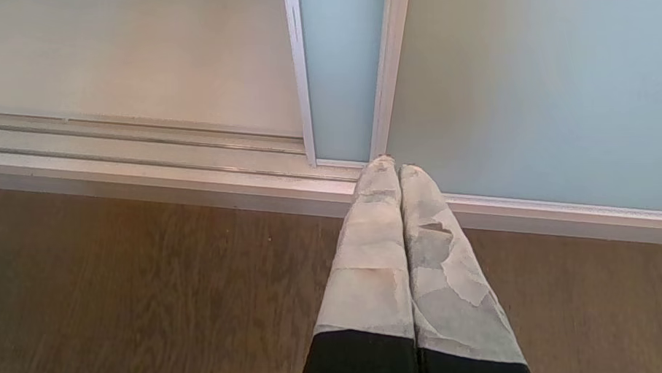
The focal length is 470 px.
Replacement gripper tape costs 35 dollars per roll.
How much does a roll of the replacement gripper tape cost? 35 dollars
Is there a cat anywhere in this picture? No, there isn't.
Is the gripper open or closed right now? The gripper looks closed, with its two fingers side by side.
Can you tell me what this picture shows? Two gripper fingers wrapped in worn, pale material point toward sliding panels with light frames and a track, beside a brown wood-look surface.
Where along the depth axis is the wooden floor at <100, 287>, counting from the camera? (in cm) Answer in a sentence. From the viewpoint of this photo, the wooden floor at <100, 287> is 71.5 centimeters away.
